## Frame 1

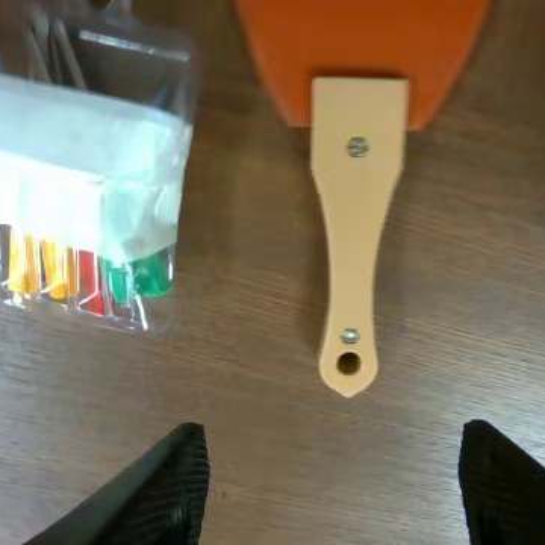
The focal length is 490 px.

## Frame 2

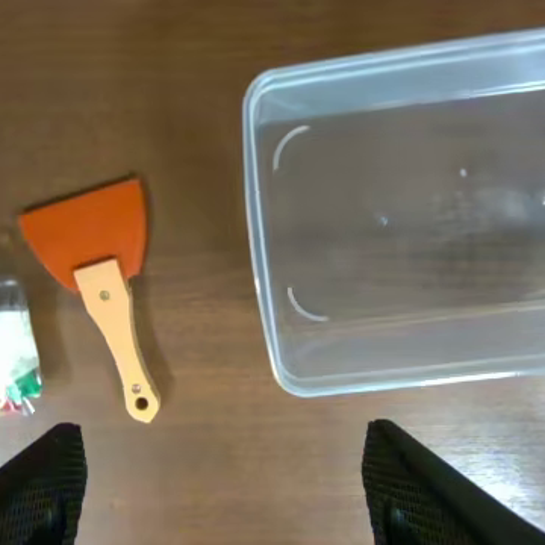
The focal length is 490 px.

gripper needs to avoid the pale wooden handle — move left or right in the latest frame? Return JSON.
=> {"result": "right"}
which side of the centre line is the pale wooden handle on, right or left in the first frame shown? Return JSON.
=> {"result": "right"}
